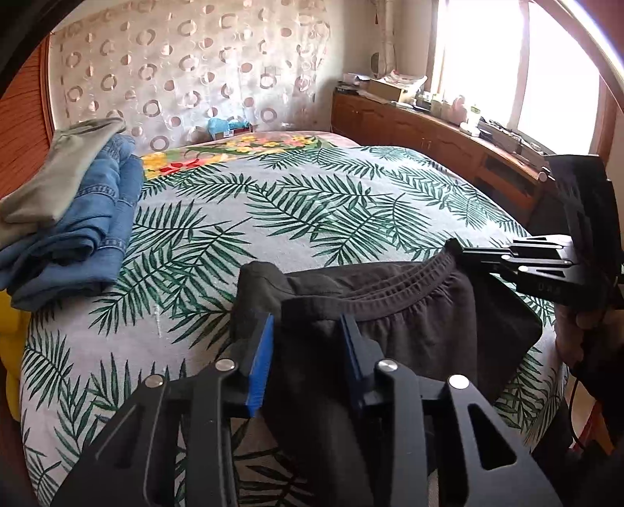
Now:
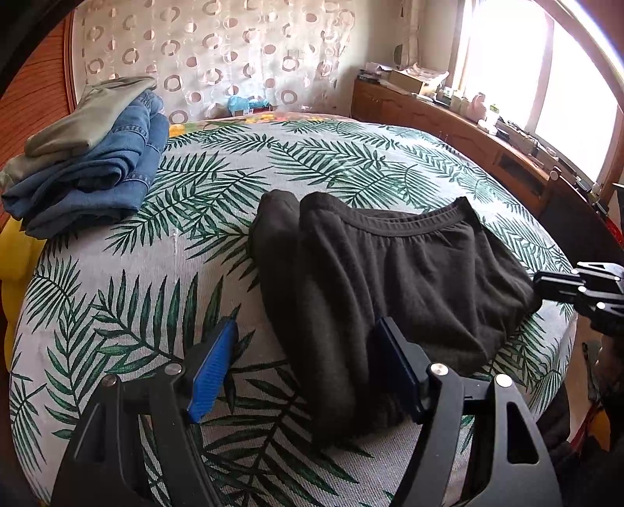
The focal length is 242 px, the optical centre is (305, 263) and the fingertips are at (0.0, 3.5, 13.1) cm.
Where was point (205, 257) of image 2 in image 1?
[190, 340]
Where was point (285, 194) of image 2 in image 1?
[265, 267]
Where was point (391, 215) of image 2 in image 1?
[382, 272]
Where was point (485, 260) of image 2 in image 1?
[484, 309]
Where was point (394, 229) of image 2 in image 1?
[390, 305]
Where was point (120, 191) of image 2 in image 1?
[96, 262]
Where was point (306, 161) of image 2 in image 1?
[287, 206]
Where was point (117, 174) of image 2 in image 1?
[89, 246]
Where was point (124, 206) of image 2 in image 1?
[101, 279]
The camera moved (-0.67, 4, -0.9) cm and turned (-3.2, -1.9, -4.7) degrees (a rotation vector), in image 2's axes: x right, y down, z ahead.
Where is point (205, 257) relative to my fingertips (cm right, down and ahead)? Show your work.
In image 1: (190, 340)
Lens distortion: too large to triangulate
Depth by eye: about 15.1 cm
Right of the camera: about -6.6 cm
Down from the camera: about -0.4 cm
Offset = (right, down, depth) - fingertips = (-6.6, -0.4, 15.1) - (0.0, 3.5, 13.1) = (-6.6, -3.9, 2.0) cm
Between the fingers? no
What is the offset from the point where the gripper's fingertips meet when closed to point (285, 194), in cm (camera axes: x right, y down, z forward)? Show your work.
In image 1: (265, 267)
Lens distortion: small
With the camera's turn undone = (265, 267) rotated by (3.2, 1.9, 4.7) degrees = (274, 251)
Shift in y = 251 - 194 = 57 px
Pixels from centre = 251 - 263 = -12 px
Depth = (focal length * move down - pixels from centre * move ahead) / shift = (242 * 4 - (-12) * (-0.9)) / 57 = (968 - 10.8) / 57 = 957.2 / 57 = 16.8 cm
Right of the camera: about -1.5 cm
Down from the camera: about -4.9 cm
Offset = (right, down, depth) - fingertips = (-1.5, -4.9, 16.8) - (0.0, 3.5, 13.1) = (-1.5, -8.4, 3.7) cm
Between the fingers? no
